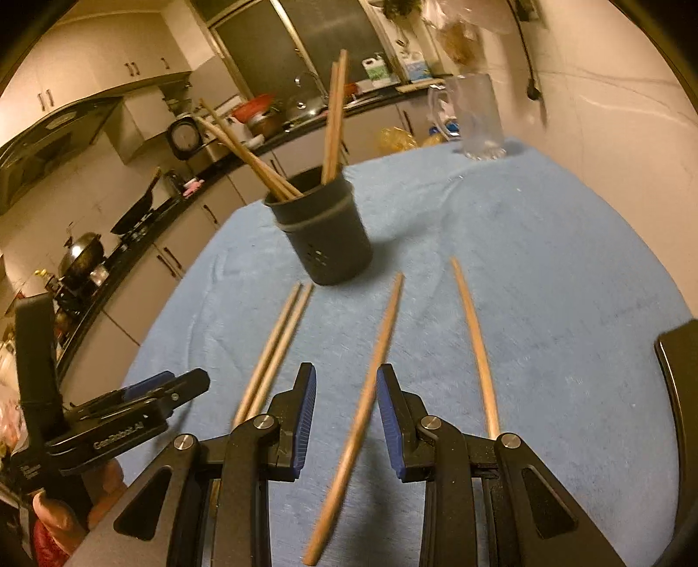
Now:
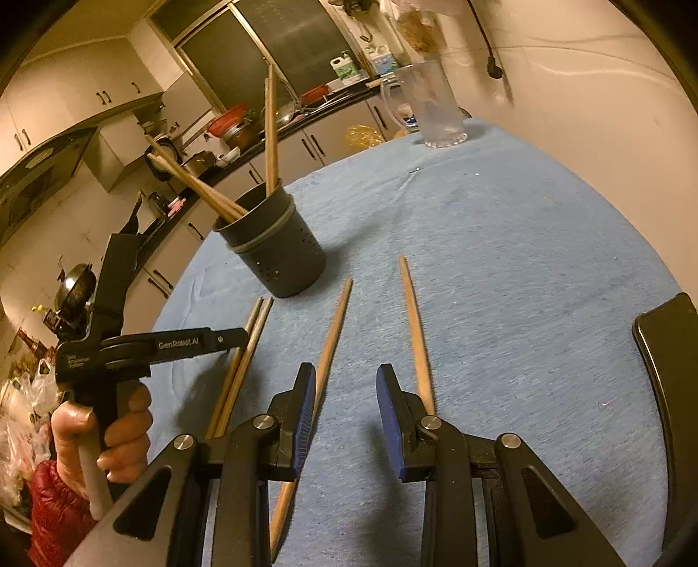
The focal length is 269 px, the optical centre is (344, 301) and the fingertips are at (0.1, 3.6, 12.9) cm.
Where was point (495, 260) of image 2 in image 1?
[540, 272]
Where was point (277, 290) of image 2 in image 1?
[322, 277]
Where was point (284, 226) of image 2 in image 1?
[342, 211]
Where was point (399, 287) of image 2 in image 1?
[453, 287]
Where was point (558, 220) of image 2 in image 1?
[592, 243]
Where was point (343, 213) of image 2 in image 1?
[386, 209]
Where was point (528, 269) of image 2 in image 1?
[569, 284]
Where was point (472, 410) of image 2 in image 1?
[526, 406]
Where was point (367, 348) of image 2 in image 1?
[424, 342]
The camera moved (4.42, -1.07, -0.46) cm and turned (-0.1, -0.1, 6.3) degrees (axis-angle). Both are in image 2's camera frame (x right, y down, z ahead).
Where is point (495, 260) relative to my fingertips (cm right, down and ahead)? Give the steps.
Same point in image 1: (540, 272)
Lens distortion: too large to triangulate
Depth ≈ 18.5 cm
Right of the camera ≈ 11.9 cm
Down from the camera ≈ -3.2 cm
Offset = (right, down, depth) − fingertips = (11.9, -3.2, 18.5) − (0.1, 3.6, 12.9) = (11.8, -6.8, 5.6) cm
If I closed now, would that point be between the fingertips? no
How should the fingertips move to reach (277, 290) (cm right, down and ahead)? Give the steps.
Same point in image 1: (322, 277)
Lens distortion: small
Corrected for the turn = (322, 277) rotated by (0.1, 0.1, -6.3) degrees = (320, 279)
Parallax in x = 320 − 277 = 43 px
Pixels from centre = 320 − 344 = -24 px
Depth = (focal length × move right − pixels from centre × move ahead) / parallax = (269 × 4.42 − (-24) × (-0.46)) / 43 = (1188.98 − 11.04) / 43 = 1177.94 / 43 = 27.4 cm
Right of the camera = (x − centre x) × depth / focal length = (277 − 344) × 27.4 / 269 = -6.8 cm
Down from the camera = (y − centre y) × depth / focal length = (290 − 301) × 27.4 / 269 = -1.1 cm
Offset = (right, down, depth) − fingertips = (-6.8, -1.1, 27.4) − (0.1, 3.6, 12.9) = (-6.9, -4.7, 14.5) cm
If I closed now, would that point be between the fingertips? no
